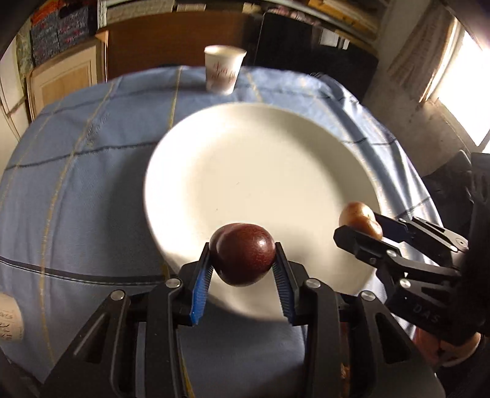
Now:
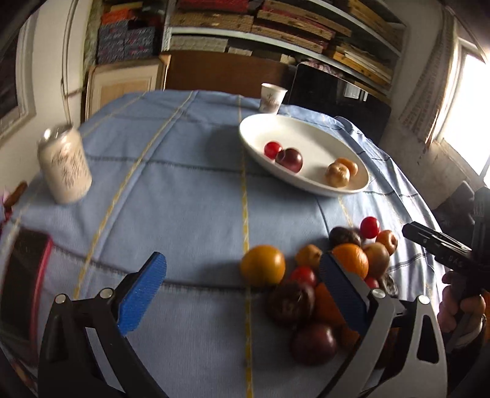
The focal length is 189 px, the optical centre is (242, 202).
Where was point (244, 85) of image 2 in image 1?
[199, 45]
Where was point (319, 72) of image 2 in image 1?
[291, 21]
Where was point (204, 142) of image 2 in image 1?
[107, 205]
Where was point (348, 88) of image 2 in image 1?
[325, 35]
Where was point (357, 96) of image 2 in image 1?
[335, 44]
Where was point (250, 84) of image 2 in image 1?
[206, 43]
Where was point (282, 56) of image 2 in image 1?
[245, 5]
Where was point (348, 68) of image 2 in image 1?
[326, 16]
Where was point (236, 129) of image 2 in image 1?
hidden
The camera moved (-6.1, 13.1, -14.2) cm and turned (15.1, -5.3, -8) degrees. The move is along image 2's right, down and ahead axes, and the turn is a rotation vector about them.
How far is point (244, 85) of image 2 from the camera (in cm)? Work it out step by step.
Same point in image 1: (199, 45)
Lens distortion: too large to triangulate
Estimated depth ~ 111.7 cm
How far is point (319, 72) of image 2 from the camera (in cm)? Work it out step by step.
Same point in image 1: (291, 21)
Lens distortion: too large to triangulate
Estimated depth ~ 99.0 cm
